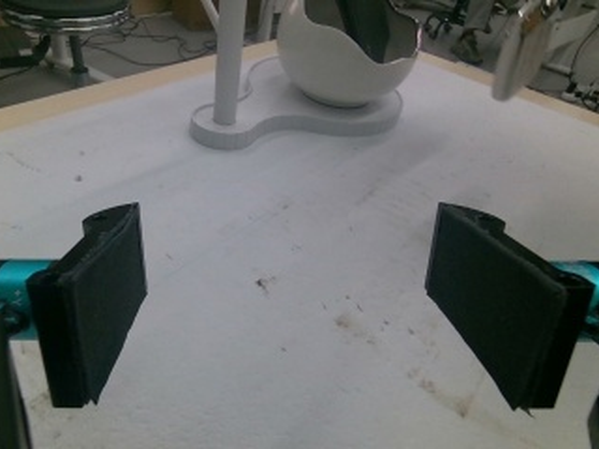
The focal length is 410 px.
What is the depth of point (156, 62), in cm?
193.5
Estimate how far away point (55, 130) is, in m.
0.336
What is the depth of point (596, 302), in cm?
7.4
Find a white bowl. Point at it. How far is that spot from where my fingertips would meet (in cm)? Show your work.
Where the fingertips would meet: pixel (287, 247), depth: about 11.2 cm
White bowl: pixel (337, 75), depth: about 35.8 cm
Forward = object depth - fingertip depth = 35.8 - 11.2 = 24.6 cm
Right of the fingertips: about 6.8 cm
Down from the fingertips: about -13.8 cm
Total distance = sqrt(forward^2 + right^2 + down^2) = sqrt(24.6^2 + 6.8^2 + (-13.8)^2) = 29.0 cm
